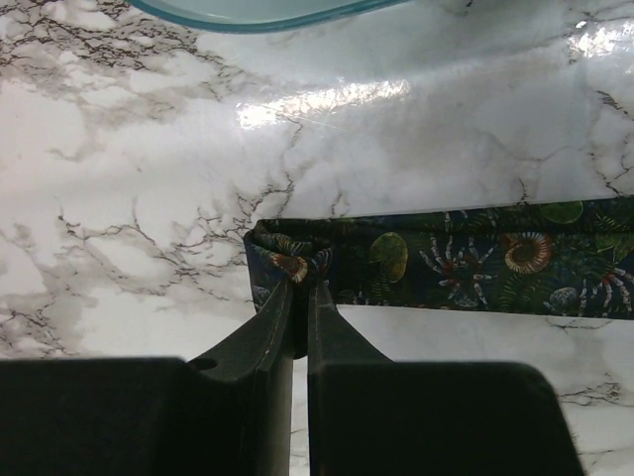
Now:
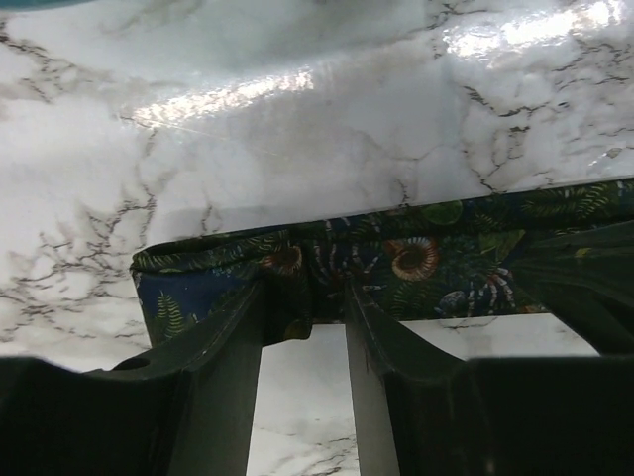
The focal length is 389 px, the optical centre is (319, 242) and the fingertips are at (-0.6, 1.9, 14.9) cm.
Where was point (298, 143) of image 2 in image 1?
[426, 141]
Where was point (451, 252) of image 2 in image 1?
[565, 248]
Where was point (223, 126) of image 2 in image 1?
[360, 124]
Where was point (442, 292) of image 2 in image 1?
[553, 286]
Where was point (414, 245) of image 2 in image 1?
[528, 239]
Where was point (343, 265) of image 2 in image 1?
[459, 255]
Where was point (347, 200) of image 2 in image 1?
[467, 195]
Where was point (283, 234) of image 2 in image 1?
[400, 223]
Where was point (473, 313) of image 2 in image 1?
[584, 313]
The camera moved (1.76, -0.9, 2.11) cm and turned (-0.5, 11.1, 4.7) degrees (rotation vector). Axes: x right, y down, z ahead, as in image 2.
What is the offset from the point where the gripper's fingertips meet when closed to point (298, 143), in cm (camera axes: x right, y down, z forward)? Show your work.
In image 1: (426, 141)
Lens distortion: small
With the camera's turn undone = (426, 141) rotated by (0.5, -11.1, -4.7) degrees = (340, 135)
Parallax in x = 340 - 298 = 42 px
Pixels from centre = 340 - 319 = 21 px
Depth = (focal length * move right - pixels from centre * move ahead) / parallax = (389 * 1.76 - 21 * 2.11) / 42 = (684.64 - 44.31) / 42 = 640.33 / 42 = 15.2 cm
Right of the camera = (x - centre x) * depth / focal length = (298 - 319) * 15.2 / 389 = -0.8 cm
Down from the camera = (y - centre y) * depth / focal length = (143 - 242) * 15.2 / 389 = -3.9 cm
From the fingertips = (right, down, depth) - fingertips = (-0.8, -3.9, 15.2) - (-0.6, 1.9, 14.9) = (-0.2, -5.8, 0.3) cm
Between the fingers? no
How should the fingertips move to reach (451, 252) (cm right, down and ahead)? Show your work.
In image 1: (565, 248)
Lens distortion: small
With the camera's turn undone = (565, 248) rotated by (0.5, -11.1, -4.7) degrees = (470, 229)
Parallax in y = 229 - 252 = -23 px
Pixels from centre = 229 - 242 = -13 px
Depth = (focal length * move down - pixels from centre * move ahead) / parallax = (389 * (-0.9) - (-13) * 2.11) / (-23) = (-350.1 - (-27.43)) / (-23) = -322.67 / (-23) = 14.0 cm
Right of the camera = (x - centre x) * depth / focal length = (451 - 319) * 14.0 / 389 = 4.8 cm
Down from the camera = (y - centre y) * depth / focal length = (252 - 242) * 14.0 / 389 = 0.4 cm
From the fingertips = (right, down, depth) - fingertips = (4.8, 0.4, 14.0) - (-0.6, 1.9, 14.9) = (5.4, -1.5, -0.9) cm
Between the fingers? no
